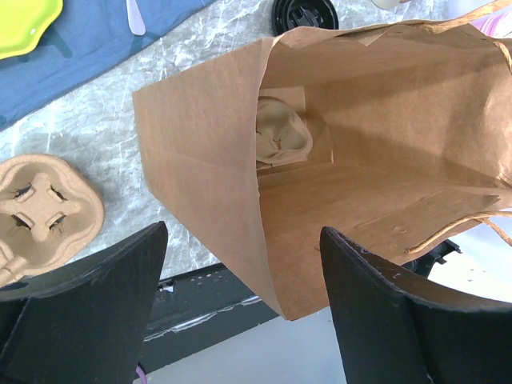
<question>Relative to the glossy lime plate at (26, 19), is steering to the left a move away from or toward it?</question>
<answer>Toward.</answer>
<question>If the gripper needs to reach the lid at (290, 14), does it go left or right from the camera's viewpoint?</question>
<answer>Right.</answer>
